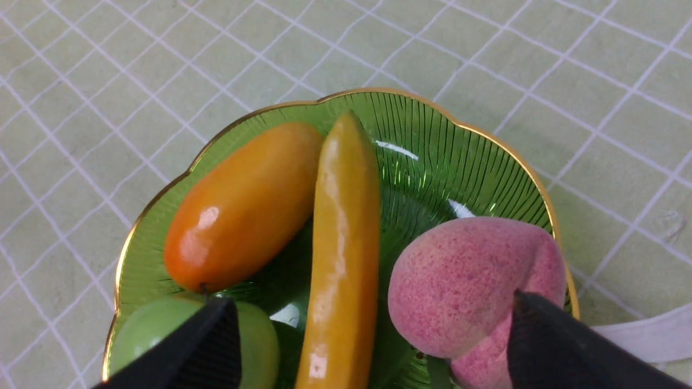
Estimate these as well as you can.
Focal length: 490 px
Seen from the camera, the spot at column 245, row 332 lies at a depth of 21.8 cm.
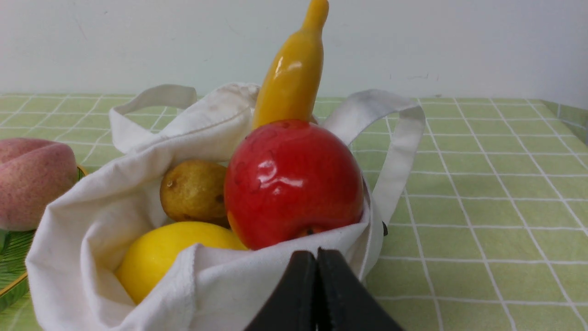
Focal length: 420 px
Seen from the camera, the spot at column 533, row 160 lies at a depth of 45.2 cm.
